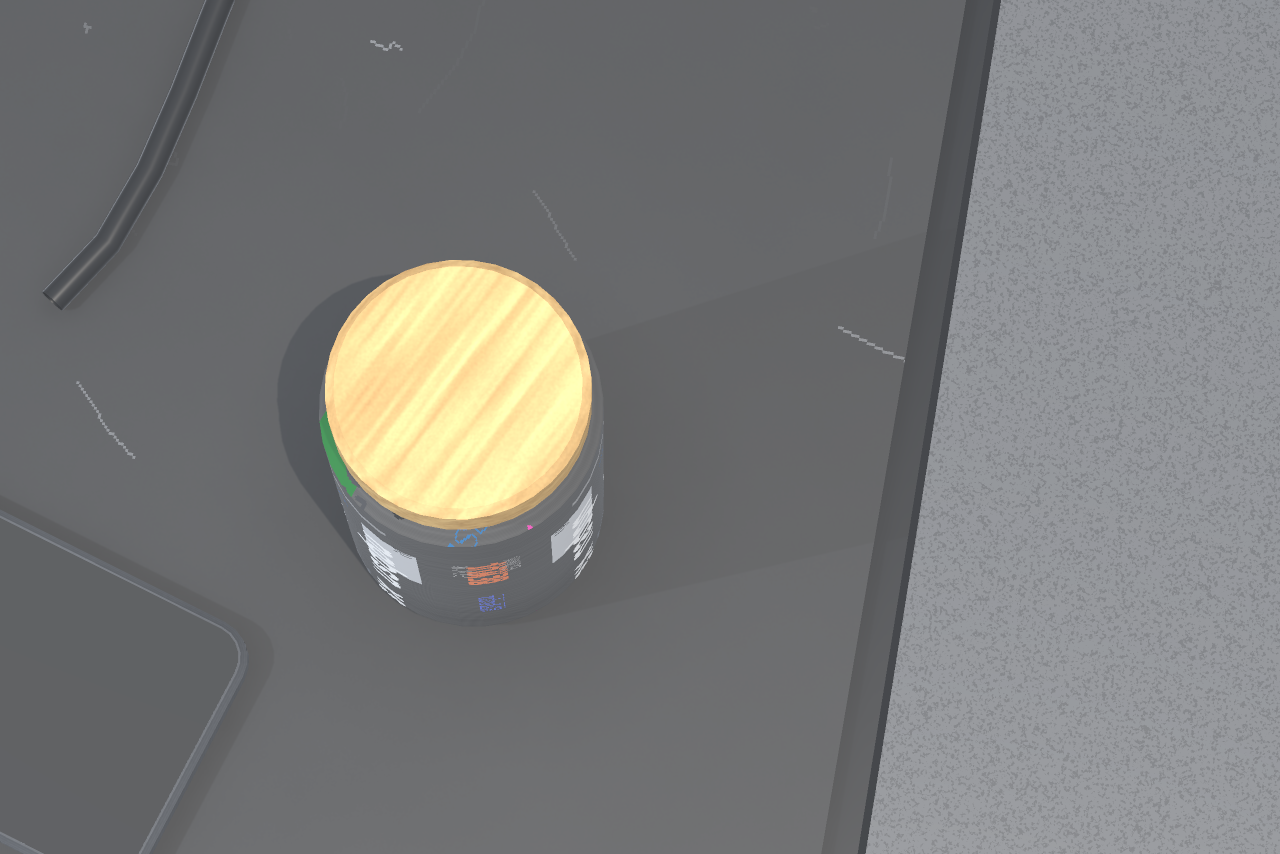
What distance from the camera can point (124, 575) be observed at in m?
0.980

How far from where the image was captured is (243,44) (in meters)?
1.019

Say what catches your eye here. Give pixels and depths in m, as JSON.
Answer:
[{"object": "jar", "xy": [466, 441], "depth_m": 0.868}]

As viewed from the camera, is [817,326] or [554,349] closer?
[554,349]

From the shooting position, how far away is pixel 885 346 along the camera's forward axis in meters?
1.002

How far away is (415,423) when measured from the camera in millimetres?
869

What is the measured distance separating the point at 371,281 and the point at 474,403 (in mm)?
142

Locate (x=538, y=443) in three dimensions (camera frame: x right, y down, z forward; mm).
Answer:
(-22, 4, 868)

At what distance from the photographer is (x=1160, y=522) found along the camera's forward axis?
65.54 inches

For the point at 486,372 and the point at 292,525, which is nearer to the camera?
the point at 486,372

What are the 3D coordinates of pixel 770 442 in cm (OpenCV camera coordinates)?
(3.2, 0.4, 99.7)

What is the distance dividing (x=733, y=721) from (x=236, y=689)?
121 millimetres

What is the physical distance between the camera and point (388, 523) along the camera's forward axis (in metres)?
0.884

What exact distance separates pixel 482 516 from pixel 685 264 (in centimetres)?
15.9

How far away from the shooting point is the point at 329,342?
1.001 m

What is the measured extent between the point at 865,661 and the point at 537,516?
135 mm

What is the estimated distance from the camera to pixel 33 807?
96.7 cm

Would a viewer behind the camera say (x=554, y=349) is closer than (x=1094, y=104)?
Yes
